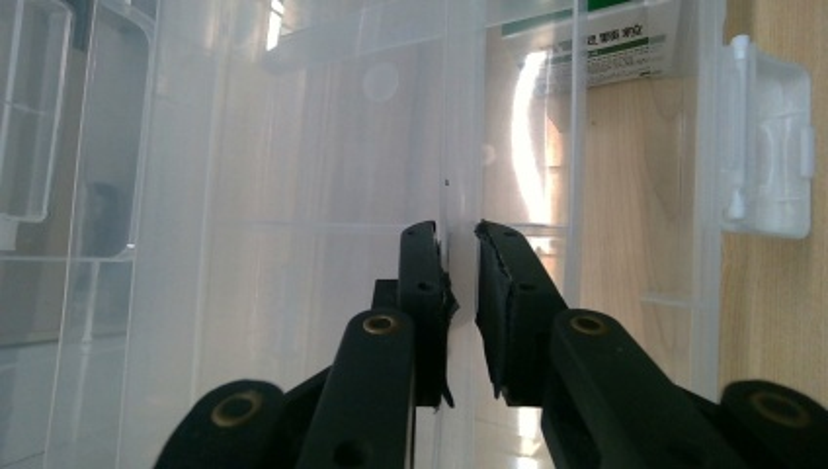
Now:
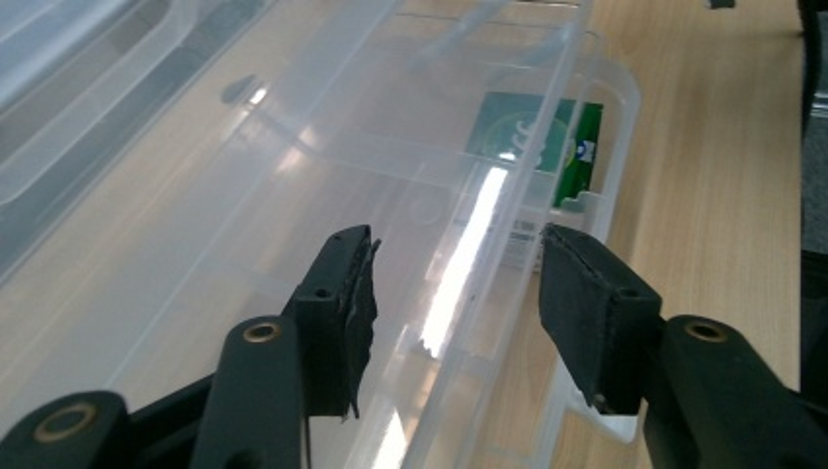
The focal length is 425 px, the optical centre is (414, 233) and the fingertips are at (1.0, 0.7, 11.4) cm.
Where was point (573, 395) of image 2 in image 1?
[723, 219]
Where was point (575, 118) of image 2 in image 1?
out of view
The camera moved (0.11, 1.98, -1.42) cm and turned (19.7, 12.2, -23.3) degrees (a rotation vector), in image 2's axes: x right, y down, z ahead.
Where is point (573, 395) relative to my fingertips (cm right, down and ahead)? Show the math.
In image 1: (723, 219)
Lens distortion: small
Without the rotation = (723, 219) rotated by (-19.7, -12.2, 23.3) degrees = (577, 464)
Disparity in y = 464 − 395 = 69 px
Pixels from centre = 464 − 233 = 231 px
Depth = (focal length × move down − pixels from centre × move ahead) ÷ disparity = (425 × 1.98 − 231 × (-1.42)) ÷ 69 = (841.5 − (-328.02)) ÷ 69 = 1169.52 ÷ 69 = 16.9 cm
Right of the camera = (x − centre x) × depth ÷ focal length = (573 − 414) × 16.9 ÷ 425 = 6.3 cm
Down from the camera = (y − centre y) × depth ÷ focal length = (395 − 233) × 16.9 ÷ 425 = 6.4 cm
From the fingertips = (right, down, depth) − fingertips = (6.3, 6.4, 16.9) − (1.0, 0.7, 11.4) = (5.3, 5.7, 5.5) cm
Would closing now pinch that exact spot? no
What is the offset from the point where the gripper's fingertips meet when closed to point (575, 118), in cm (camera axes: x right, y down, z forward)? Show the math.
In image 1: out of view, so can't triangulate
Estimated depth ≈ 25.1 cm
Right of the camera = (x − centre x) × depth ÷ focal length = (575 − 414) × 25.1 ÷ 425 = 9.5 cm
Down from the camera = (y − centre y) × depth ÷ focal length = (118 − 233) × 25.1 ÷ 425 = -6.8 cm
From the fingertips = (right, down, depth) − fingertips = (9.5, -6.8, 25.1) − (1.0, 0.7, 11.4) = (8.5, -7.5, 13.7) cm
Would closing now pinch that exact spot? no
